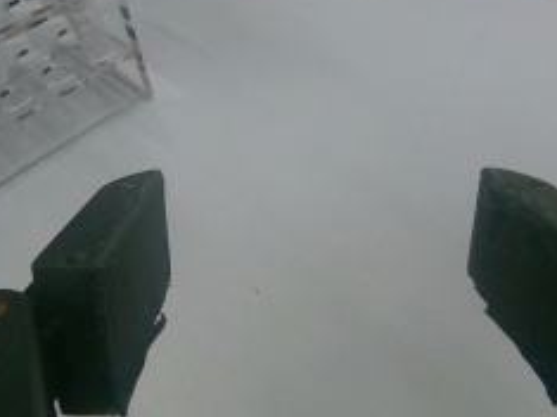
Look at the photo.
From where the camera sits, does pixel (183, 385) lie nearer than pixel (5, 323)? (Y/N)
N
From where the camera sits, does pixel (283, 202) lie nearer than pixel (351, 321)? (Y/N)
N
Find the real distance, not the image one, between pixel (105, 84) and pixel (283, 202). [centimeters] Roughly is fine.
Pixel (105, 84) and pixel (283, 202) sit about 12 centimetres from each other.
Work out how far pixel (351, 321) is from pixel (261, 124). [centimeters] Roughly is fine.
Pixel (351, 321) and pixel (261, 124) are 12 centimetres apart.
